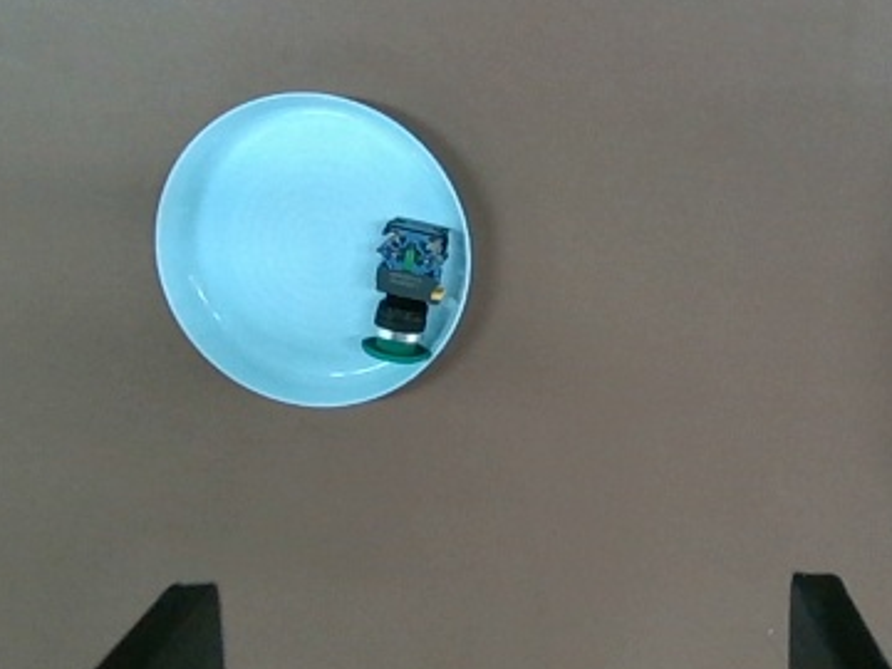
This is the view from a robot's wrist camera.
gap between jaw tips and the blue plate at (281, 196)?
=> 43 cm
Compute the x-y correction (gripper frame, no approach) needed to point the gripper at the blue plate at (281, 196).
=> left by 16 cm; up by 5 cm
